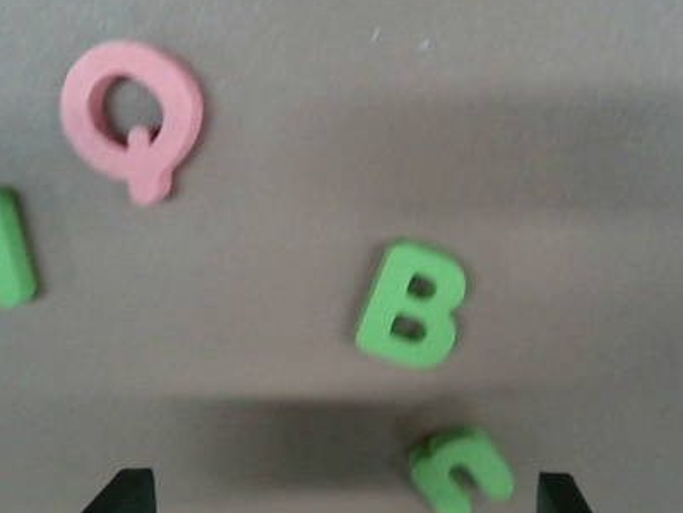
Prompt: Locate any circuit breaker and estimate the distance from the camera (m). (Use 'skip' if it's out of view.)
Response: skip

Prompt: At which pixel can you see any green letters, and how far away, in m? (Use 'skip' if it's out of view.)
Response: (413, 303), 0.174 metres

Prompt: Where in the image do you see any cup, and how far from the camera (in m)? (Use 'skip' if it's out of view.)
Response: skip

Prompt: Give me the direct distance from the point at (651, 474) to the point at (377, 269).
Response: approx. 0.104 metres

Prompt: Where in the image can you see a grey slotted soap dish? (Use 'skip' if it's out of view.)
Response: skip

